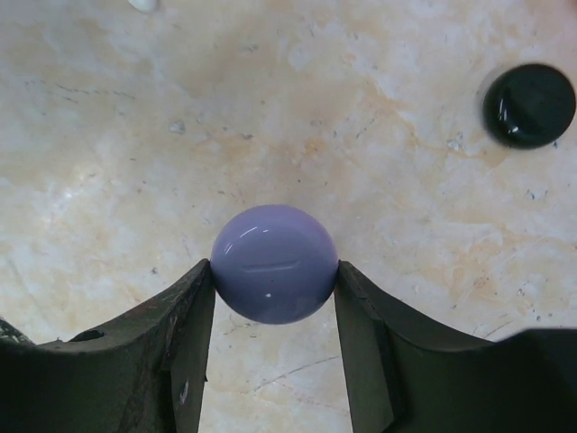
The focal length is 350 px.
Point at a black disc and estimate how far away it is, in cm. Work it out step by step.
Position in the image: (529, 104)
Edges: (529, 64), (529, 148)
Apparent size = 148 − 64 = 84 px
Real size ≈ 4.7 cm
Depth = focal length × real size / apparent size = 350 × 4.7 / 84 = 19.6 cm
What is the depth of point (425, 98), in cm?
21.5
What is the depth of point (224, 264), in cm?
12.7
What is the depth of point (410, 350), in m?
0.063
